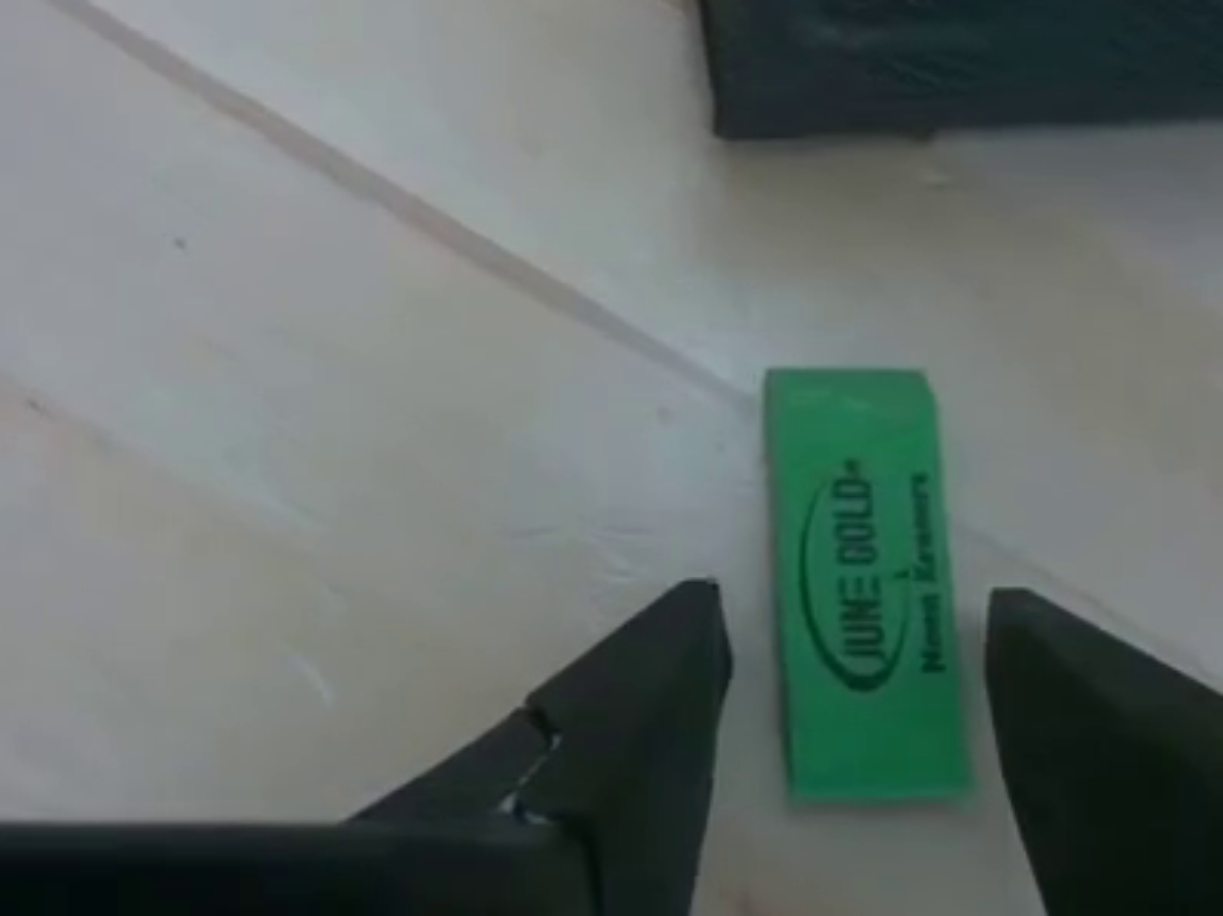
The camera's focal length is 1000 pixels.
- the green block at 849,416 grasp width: 1.9 centimetres
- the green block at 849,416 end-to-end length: 4.6 centimetres
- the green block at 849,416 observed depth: 11.1 centimetres
